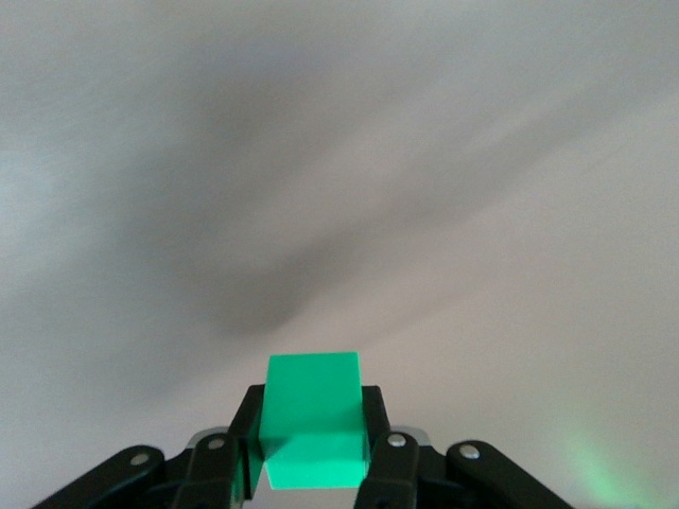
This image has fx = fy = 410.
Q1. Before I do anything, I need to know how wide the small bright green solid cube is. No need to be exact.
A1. Around 34 mm, I'd say.

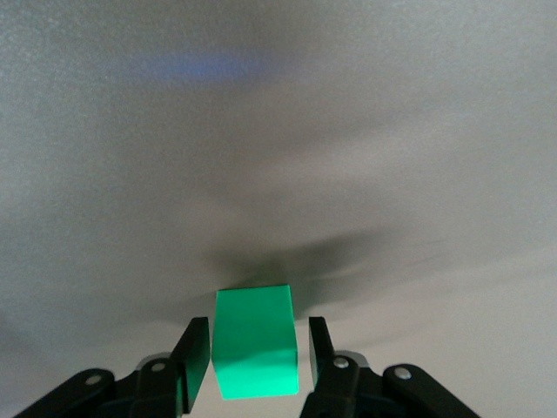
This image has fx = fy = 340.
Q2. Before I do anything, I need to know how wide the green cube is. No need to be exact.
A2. Around 35 mm, I'd say.

